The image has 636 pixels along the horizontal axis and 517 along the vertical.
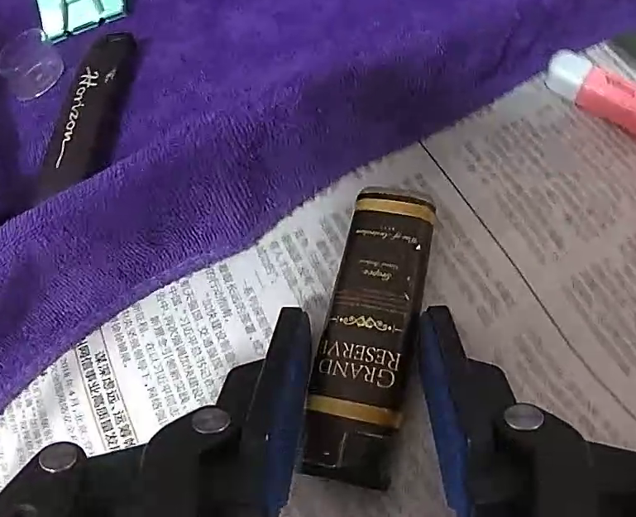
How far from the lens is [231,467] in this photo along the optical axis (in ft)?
0.25

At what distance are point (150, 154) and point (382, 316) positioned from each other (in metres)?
0.07

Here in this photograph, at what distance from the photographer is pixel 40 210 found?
11.4 cm

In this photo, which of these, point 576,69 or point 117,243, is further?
point 576,69

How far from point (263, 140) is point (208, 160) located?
0.048ft

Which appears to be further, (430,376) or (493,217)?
(493,217)

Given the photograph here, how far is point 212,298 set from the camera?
140mm

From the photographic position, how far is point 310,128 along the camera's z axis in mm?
129

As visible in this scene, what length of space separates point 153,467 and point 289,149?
0.287ft

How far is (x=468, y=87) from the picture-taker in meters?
0.14

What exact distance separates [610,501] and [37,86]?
0.23 meters

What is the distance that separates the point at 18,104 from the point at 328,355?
0.552ft

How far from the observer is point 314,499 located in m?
0.11

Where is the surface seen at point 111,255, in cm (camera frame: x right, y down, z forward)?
(-5.4, 0.0, 12.6)

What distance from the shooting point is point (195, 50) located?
180 mm

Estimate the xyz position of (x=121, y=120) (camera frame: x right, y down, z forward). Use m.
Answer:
(-0.071, -0.047, 0.168)

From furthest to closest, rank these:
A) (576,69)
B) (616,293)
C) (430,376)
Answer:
(576,69) > (616,293) > (430,376)

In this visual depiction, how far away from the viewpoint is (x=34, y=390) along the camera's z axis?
131mm

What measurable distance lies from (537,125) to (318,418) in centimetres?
11.7

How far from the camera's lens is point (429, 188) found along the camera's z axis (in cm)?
14.8

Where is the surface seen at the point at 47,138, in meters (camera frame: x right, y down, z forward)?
(-0.104, -0.042, 0.170)

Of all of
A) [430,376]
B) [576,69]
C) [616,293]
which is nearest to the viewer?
[430,376]

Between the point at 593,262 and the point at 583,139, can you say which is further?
the point at 583,139
